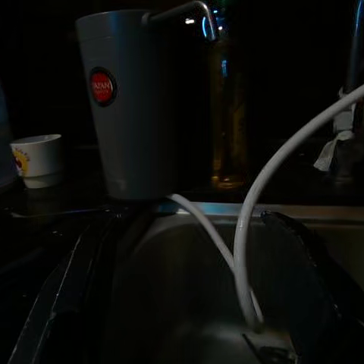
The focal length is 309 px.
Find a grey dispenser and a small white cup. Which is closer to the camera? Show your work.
Grey dispenser: pixel (131, 114), depth ≈ 39.3 cm
Small white cup: pixel (36, 159), depth ≈ 51.2 cm
Depths: 39.3 < 51.2
Closer: grey dispenser
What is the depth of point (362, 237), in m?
0.376
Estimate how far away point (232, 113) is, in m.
0.416
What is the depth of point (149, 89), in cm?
38.7
